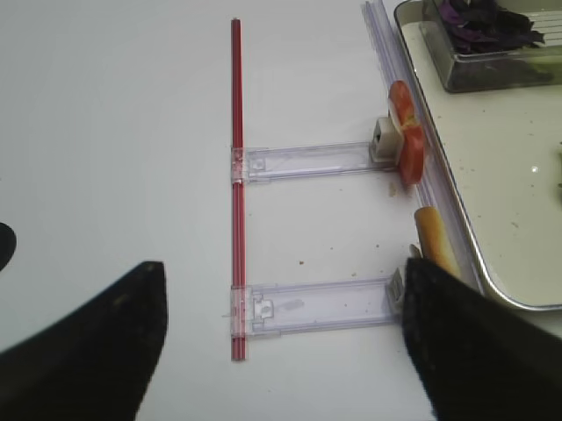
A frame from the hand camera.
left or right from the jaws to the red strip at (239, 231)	left
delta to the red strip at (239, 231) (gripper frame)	left: 1.4 inches / down: 3.9 inches / forward: 9.0 inches
